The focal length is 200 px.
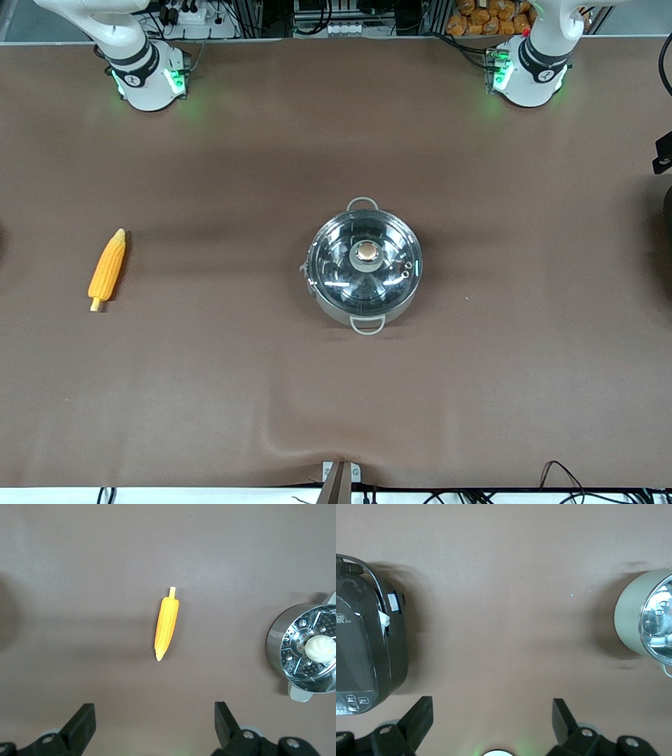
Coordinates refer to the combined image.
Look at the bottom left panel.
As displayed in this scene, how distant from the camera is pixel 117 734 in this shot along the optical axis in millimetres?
651

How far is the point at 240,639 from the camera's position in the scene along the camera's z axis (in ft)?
1.943

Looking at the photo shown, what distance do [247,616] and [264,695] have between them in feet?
0.839

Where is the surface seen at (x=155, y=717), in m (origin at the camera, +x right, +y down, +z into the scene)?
(-0.045, 0.275, 0.640)

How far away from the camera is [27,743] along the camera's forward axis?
653 mm

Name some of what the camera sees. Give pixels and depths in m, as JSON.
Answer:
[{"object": "corn", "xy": [165, 630], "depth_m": 0.546}, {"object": "white bun", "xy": [321, 647], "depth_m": 0.560}]

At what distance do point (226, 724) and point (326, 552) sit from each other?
639mm

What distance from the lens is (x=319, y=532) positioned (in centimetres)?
53.7

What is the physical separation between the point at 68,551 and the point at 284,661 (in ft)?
2.293

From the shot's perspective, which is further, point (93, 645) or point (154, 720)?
point (154, 720)

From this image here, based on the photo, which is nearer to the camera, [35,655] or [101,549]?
[101,549]

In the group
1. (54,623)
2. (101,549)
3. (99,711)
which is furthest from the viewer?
(99,711)

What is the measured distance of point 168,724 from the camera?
644 millimetres

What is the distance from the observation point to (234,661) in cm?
60.5

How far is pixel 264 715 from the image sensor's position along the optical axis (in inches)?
25.18

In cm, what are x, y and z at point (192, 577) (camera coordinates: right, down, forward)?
(6.4, -14.6, 55.9)

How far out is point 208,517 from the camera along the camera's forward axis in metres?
0.529

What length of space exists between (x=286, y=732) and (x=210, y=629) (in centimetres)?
42.6
